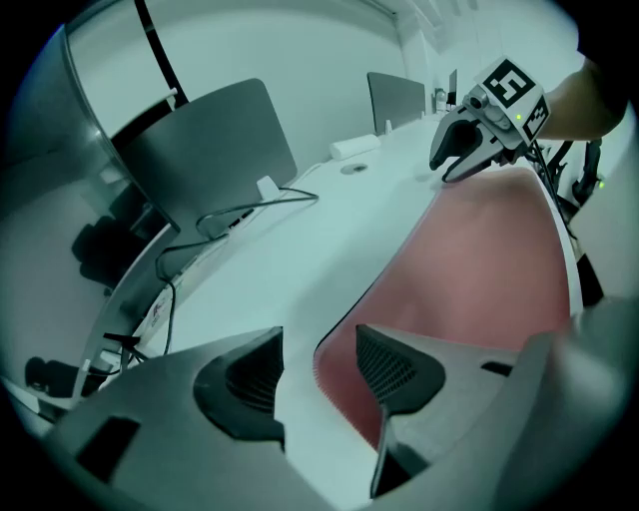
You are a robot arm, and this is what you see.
[INFO] measured depth of the surface at [189, 293]: 21.8 centimetres
[INFO] measured depth of the surface at [226, 160]: 22.7 centimetres
[INFO] measured depth of the surface at [410, 256]: 15.2 centimetres
[INFO] measured depth of the surface at [321, 288]: 16.5 centimetres
[INFO] measured depth of the surface at [197, 293]: 21.3 centimetres
[INFO] measured depth of the surface at [411, 233]: 17.3 centimetres
[INFO] Distance (the surface at [321, 288], the surface at [278, 253]): 9.4 centimetres
